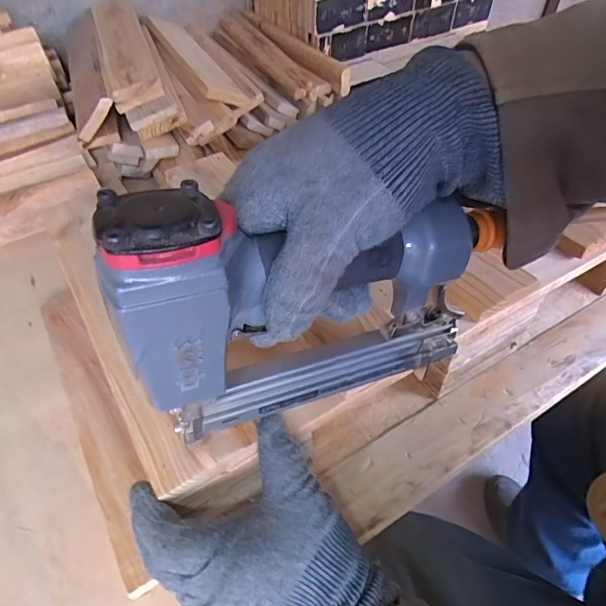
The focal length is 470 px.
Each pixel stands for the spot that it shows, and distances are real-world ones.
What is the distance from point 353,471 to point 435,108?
0.320 meters

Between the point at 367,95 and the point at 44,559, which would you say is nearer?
the point at 367,95

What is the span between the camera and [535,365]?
0.504m

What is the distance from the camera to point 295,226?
0.214 metres

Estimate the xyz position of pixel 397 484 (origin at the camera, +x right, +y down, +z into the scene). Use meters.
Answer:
(0.084, 0.162, 0.414)

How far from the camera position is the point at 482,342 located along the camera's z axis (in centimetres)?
44.1

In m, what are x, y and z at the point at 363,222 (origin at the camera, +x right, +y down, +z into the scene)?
(0.026, -0.035, 0.205)

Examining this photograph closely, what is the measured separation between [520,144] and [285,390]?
19.3 cm

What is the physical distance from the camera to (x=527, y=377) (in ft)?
1.616

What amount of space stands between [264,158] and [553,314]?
0.472 m

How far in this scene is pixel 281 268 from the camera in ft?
0.707

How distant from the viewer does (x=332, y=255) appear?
8.29 inches

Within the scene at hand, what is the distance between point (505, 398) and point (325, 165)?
0.371m

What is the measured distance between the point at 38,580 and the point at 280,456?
0.246 metres

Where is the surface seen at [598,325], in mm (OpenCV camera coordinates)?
(345, 26, 543)

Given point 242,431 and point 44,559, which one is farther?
point 44,559

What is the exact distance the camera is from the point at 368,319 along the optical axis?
39.2 centimetres

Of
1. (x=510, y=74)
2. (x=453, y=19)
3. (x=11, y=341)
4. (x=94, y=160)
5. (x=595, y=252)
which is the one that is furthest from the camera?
(x=453, y=19)

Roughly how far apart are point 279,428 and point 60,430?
0.885ft

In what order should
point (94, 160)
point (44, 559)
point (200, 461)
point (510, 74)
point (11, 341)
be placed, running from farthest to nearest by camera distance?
point (94, 160) → point (11, 341) → point (44, 559) → point (200, 461) → point (510, 74)

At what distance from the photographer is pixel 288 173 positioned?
210mm

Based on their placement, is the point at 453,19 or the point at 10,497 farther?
the point at 453,19

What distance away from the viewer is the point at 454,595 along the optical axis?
0.420 m
